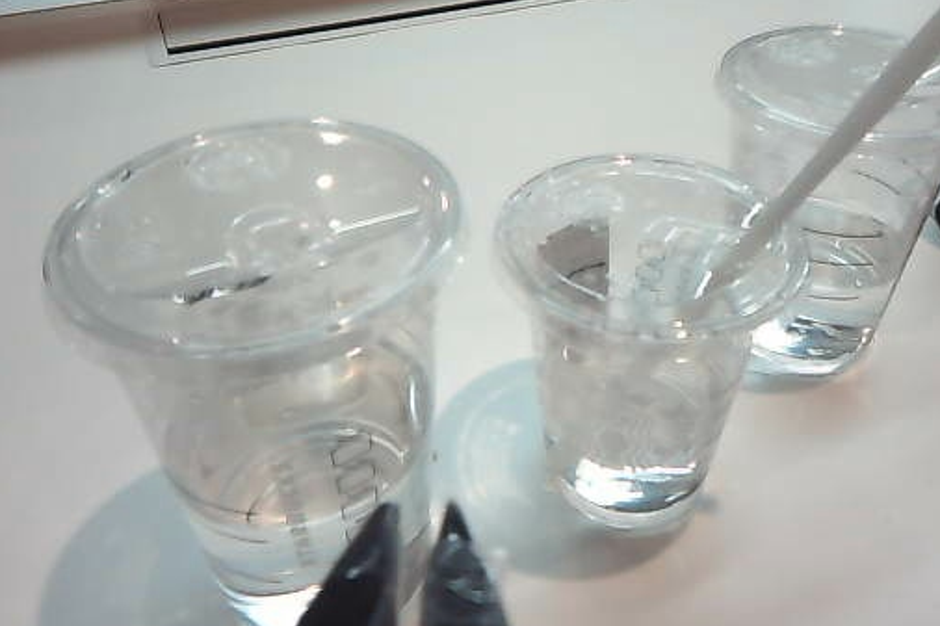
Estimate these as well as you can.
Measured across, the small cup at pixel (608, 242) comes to 0.079 meters.
